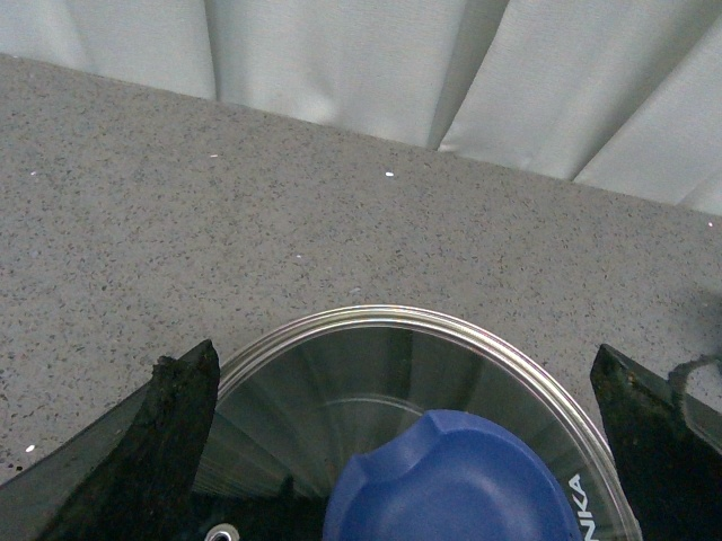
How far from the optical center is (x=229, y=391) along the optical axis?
157 mm

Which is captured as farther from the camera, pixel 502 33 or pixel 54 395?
pixel 502 33

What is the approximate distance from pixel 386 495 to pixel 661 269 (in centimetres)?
34.8

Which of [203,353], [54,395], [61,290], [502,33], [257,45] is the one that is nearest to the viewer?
[203,353]

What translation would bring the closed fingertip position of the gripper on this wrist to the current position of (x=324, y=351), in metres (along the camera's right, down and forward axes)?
(-0.025, 0.011, 0.081)

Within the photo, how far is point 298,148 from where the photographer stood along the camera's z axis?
365mm

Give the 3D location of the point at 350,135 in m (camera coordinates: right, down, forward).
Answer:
(-0.009, -0.121, 0.385)

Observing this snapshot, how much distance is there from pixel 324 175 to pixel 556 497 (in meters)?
0.290

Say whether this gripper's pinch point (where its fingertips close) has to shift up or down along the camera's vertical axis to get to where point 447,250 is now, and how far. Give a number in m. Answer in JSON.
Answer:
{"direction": "up", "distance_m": 0.038}

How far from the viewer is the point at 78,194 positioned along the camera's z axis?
12.00 inches

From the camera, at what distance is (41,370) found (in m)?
0.235

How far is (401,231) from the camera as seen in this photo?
332mm

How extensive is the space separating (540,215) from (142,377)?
1.022 ft

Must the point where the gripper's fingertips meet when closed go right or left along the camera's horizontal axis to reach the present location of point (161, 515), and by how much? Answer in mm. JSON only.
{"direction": "left", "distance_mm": 45}

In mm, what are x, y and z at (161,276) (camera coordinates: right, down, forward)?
(-123, -1, 278)

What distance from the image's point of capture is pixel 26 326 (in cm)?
24.7

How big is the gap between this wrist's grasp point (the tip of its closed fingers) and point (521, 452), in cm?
3.8

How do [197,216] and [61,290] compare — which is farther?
[197,216]

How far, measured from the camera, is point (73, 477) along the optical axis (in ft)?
0.202

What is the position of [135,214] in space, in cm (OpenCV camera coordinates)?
(-15.2, -4.3, 30.2)

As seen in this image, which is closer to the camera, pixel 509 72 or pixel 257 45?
pixel 509 72

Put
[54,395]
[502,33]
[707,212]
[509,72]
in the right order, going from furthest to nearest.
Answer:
1. [707,212]
2. [509,72]
3. [502,33]
4. [54,395]

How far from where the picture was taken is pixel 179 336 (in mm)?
258

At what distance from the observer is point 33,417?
0.221m

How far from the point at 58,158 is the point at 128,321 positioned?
0.152 meters

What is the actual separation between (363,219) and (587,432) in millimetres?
216

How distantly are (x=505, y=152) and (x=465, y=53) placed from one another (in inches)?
3.70
